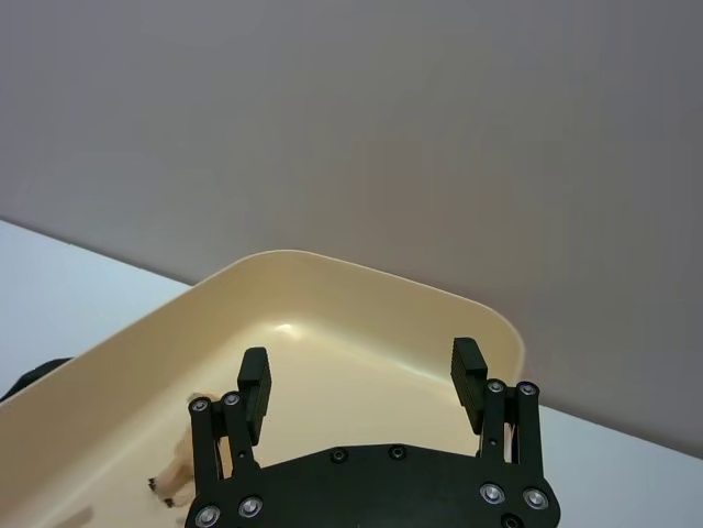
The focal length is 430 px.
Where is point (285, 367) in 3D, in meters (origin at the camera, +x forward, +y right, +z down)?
(0.374, -0.056, 0.089)

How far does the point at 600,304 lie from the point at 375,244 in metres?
0.169

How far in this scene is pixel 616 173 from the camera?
9.82 inches

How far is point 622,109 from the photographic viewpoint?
0.233 metres

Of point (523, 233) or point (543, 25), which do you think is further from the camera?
point (523, 233)

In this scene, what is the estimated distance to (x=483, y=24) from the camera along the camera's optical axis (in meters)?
0.243

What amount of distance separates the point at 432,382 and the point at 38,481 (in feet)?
0.906

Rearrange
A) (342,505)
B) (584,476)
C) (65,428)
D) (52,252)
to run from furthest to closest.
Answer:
(52,252), (584,476), (65,428), (342,505)

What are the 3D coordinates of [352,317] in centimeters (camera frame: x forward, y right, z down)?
(39.0, 0.2, 4.7)

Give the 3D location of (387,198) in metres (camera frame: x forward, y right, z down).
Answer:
(0.329, 0.028, -0.050)

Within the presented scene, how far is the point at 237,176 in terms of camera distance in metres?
0.387

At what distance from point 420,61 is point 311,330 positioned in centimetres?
24.8

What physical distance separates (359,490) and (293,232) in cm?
30.3

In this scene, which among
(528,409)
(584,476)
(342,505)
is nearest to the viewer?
(342,505)

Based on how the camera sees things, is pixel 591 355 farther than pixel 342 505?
Yes

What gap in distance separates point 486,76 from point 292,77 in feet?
0.451

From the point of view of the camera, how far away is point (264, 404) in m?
0.162

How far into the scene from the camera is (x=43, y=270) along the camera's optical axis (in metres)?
0.502

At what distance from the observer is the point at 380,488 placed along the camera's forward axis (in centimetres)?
10.5

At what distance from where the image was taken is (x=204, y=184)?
41.0 centimetres

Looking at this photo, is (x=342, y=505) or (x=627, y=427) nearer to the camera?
(x=342, y=505)

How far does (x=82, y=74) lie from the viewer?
1.338ft

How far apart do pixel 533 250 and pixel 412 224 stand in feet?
0.289
